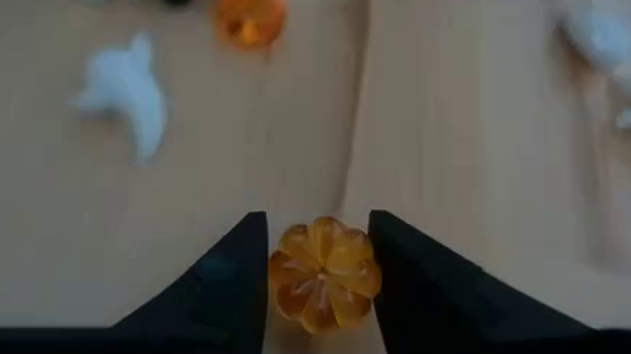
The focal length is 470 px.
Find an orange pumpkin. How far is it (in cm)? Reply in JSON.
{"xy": [326, 273], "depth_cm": 9.1}
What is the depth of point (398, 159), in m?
0.136
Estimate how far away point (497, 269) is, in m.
0.123
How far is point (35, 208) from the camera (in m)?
0.111
